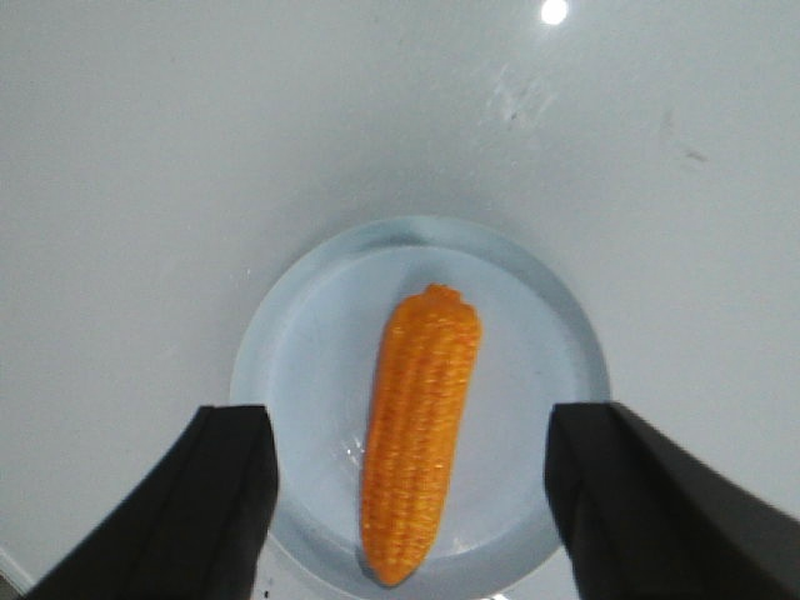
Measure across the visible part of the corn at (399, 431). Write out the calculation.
Physical span ≈ 4.0 cm
Endpoints: (369, 425), (456, 443)
Span in the image = √((456 - 369)² + (443 - 425)²) = 89 px
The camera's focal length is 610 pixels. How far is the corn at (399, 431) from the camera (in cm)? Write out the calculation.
Distance = focal length · physical span / span in the image = 610 · 4.0 / 89 = 27.4 cm
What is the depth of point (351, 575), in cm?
30.4
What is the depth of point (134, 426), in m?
0.324
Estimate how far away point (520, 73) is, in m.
0.317
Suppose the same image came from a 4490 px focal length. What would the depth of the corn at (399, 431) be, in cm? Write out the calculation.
Distance = focal length · physical span / span in the image = 4490 · 4.0 / 89 = 201.8 cm
